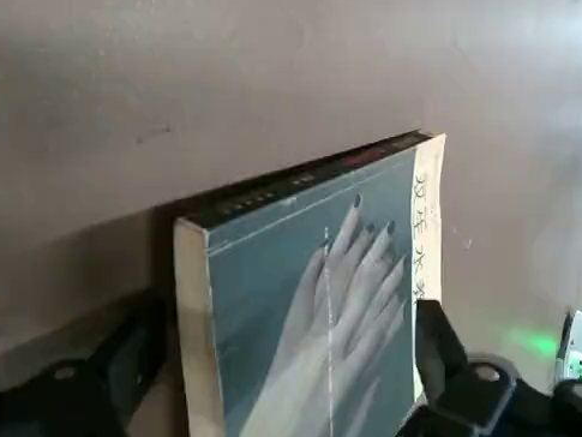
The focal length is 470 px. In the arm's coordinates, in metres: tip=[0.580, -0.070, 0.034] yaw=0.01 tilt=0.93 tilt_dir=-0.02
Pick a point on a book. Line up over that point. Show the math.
Book: pixel (306, 262)
Spot straight below the gripper: (276, 302)
Error right in the image ~ 0.019 m
Error up in the image ~ 0.008 m
Image right, in the arm's axes = (cos(yaw), sin(yaw)) = (cos(0.01), sin(0.01)) = (1.000, 0.010)
Image up, in the arm's axes = (-sin(yaw), cos(yaw)) = (-0.010, 1.000)
Move = error right * image right + error up * image up = 0.019 * (1.000, 0.010) + 0.008 * (-0.010, 1.000) = (0.019, 0.008) m
Goal = tip + move = (0.580, -0.070) + (0.019, 0.008) = (0.599, -0.062) m
Distance to move = sqrt(0.019**2 + 0.008**2) = 0.021 m
Lined up already (within 0.02 m)? 0.021 >= 0.02, so no
